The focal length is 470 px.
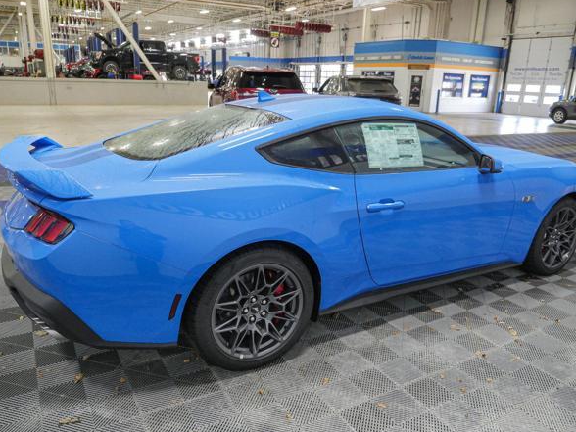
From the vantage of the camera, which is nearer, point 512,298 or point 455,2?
point 512,298

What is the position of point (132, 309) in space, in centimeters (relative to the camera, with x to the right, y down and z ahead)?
(-66, 39, 198)

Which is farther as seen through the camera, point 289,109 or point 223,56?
point 223,56

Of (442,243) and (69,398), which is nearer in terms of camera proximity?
(69,398)

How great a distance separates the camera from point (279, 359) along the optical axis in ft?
8.12

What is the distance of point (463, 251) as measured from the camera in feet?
9.65

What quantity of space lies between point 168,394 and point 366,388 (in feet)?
3.09

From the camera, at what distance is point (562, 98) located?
22775mm

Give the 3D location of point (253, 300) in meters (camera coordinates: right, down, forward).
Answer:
(-0.17, 0.41, 2.27)

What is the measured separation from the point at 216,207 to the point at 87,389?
1.06m

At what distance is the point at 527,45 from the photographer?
24.5 meters

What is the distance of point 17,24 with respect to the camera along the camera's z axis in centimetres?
4375

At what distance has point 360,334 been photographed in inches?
108

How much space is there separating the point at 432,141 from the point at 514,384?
1.41 metres

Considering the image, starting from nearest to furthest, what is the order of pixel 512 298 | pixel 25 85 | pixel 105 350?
1. pixel 105 350
2. pixel 512 298
3. pixel 25 85

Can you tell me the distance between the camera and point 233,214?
6.83ft

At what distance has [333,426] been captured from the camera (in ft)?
6.58

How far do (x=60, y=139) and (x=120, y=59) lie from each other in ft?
41.6

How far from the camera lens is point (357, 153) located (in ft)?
8.29

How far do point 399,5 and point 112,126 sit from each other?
25373 mm

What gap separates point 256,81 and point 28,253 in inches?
359

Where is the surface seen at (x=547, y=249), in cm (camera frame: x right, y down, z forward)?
(197, 25, 353)

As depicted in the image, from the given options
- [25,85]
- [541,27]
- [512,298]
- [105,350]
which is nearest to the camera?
[105,350]
